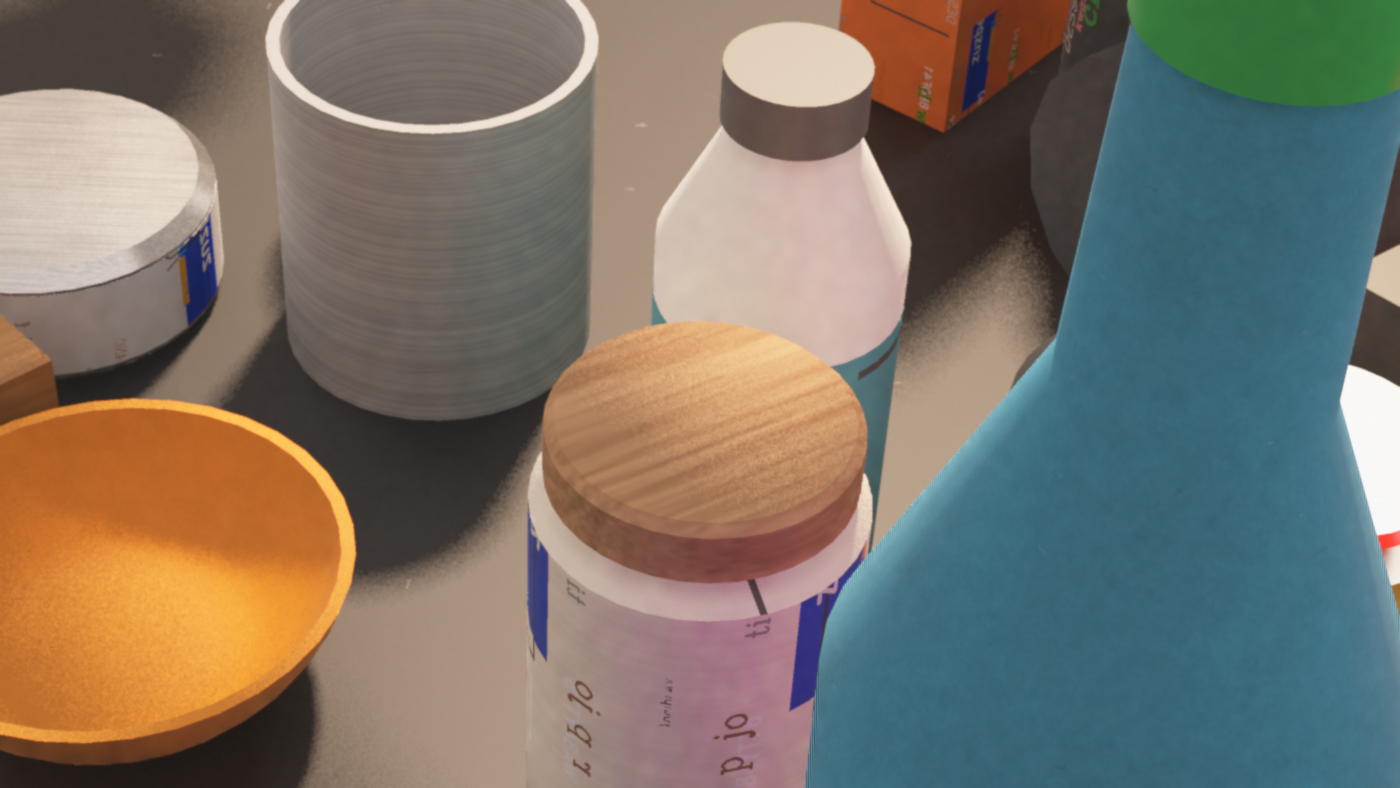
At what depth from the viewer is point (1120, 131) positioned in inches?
10.12

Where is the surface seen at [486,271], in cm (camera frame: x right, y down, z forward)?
(-5.1, -2.9, 60.0)

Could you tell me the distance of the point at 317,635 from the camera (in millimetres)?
527

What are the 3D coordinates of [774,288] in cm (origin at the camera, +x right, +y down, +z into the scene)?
(1.5, -2.1, 50.6)

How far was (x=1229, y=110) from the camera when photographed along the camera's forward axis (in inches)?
9.59

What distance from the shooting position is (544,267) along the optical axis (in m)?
0.611

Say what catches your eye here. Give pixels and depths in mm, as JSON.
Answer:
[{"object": "jar", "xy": [688, 558], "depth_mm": 446}, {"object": "bowl", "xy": [157, 576], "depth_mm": 576}]

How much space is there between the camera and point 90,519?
22.84 inches

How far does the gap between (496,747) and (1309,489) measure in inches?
11.86

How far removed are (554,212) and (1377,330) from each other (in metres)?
0.207

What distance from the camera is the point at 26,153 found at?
0.644 m

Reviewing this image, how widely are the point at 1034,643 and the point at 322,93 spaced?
39.0cm

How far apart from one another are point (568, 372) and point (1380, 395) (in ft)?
0.536

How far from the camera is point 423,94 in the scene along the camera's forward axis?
653mm

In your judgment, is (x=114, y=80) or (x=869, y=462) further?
(x=114, y=80)

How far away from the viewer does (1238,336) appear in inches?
10.19

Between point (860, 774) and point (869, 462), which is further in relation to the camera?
point (869, 462)

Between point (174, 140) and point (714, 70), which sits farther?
point (714, 70)
